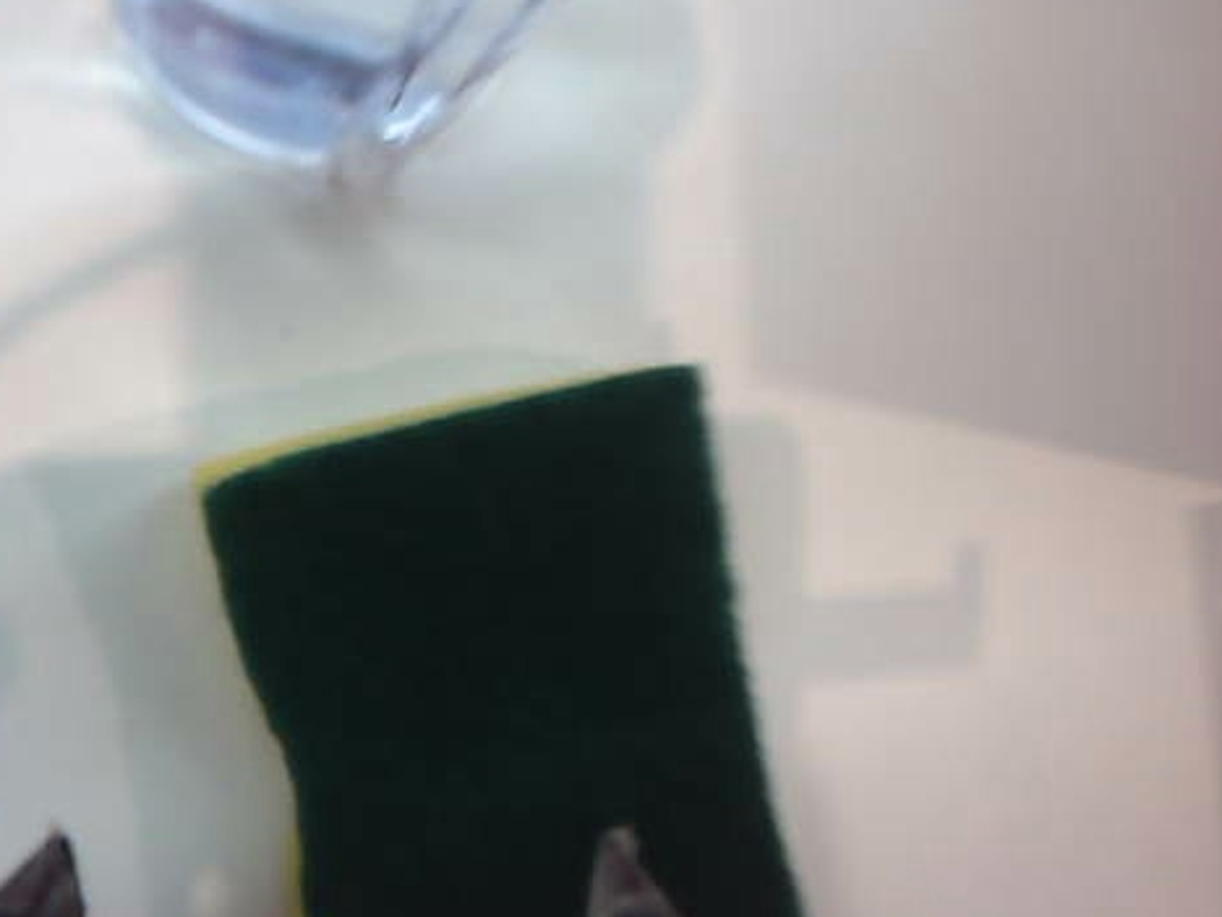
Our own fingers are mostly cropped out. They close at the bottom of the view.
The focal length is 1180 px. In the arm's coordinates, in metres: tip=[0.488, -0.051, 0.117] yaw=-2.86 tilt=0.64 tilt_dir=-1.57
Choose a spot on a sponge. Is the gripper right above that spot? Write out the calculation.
Sponge: at (481, 599)
Going straight down, the gripper lands at: (276, 741)
Error right in the image ≈ 0.025 m
Error up in the image ≈ 0.020 m
Image right, in the arm's axes = (cos(yaw), sin(yaw)) = (cos(-2.86), sin(-2.86)) = (-0.961, -0.278)
Image up, in the arm's axes = (-sin(yaw), cos(yaw)) = (0.278, -0.961)
Move = error right × image right + error up × image up = 0.025 × (-0.961, -0.278) + 0.020 × (0.278, -0.961) = (-0.018, -0.026) m
Goal = tip + move = (0.488, -0.051) + (-0.018, -0.026) = (0.470, -0.077) m
Length of the move = √((-0.018)² + (-0.026)²) = 0.032 m
Lined up (within 0.02 m)? 0.032 ≥ 0.02, so no
